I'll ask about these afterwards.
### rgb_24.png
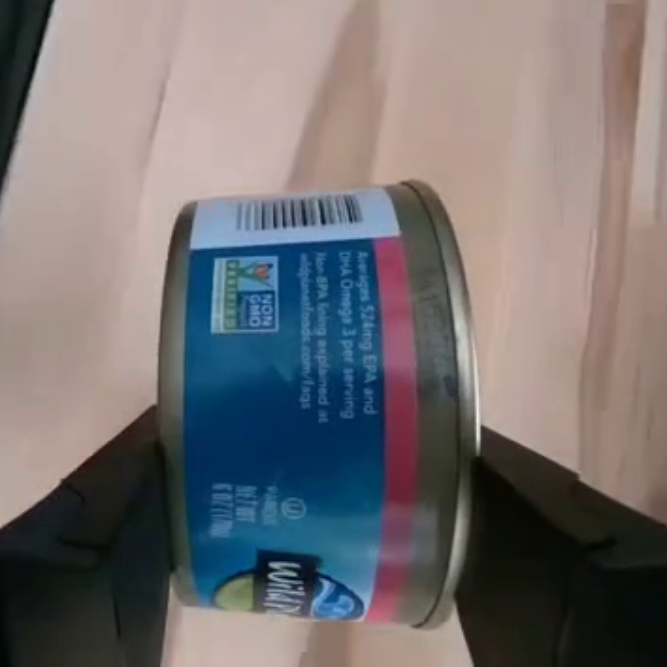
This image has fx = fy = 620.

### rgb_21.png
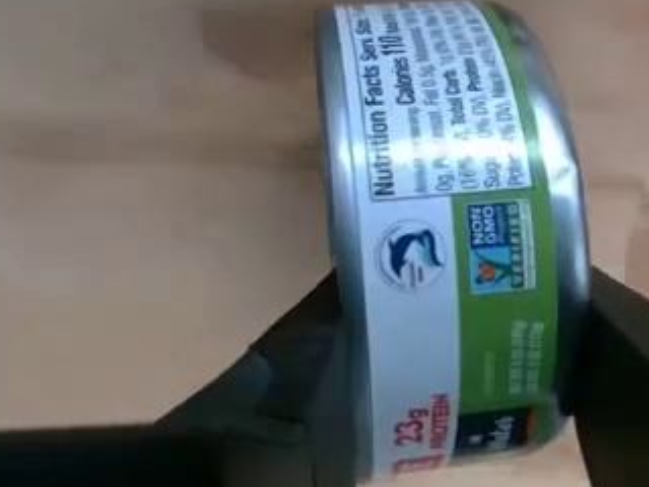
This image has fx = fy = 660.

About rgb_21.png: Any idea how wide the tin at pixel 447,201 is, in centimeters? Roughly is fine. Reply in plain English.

Edge to edge, the tin at pixel 447,201 spans 4 centimeters.

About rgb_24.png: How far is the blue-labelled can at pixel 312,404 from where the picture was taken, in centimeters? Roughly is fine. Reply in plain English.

From the look of it, the blue-labelled can at pixel 312,404 is 9 centimeters from the camera.

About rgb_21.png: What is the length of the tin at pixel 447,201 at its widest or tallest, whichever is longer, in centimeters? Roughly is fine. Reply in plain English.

At full length, the tin at pixel 447,201 measures close to 7 centimeters.

